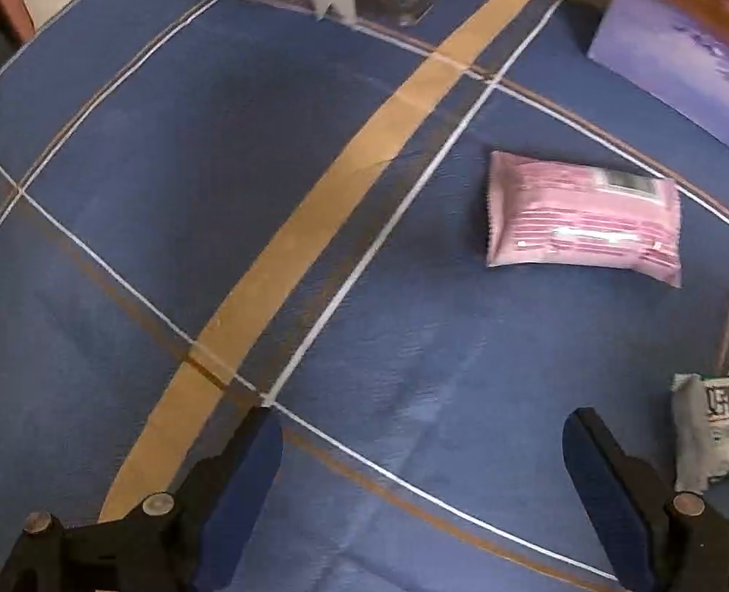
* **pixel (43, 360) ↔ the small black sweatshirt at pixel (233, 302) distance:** No small black sweatshirt in this image.
* **camera range to the flat pink plastic packet:** 179 mm.
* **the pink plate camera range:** Not in frame.
* **depth of pixel (600, 183):** 182 mm.
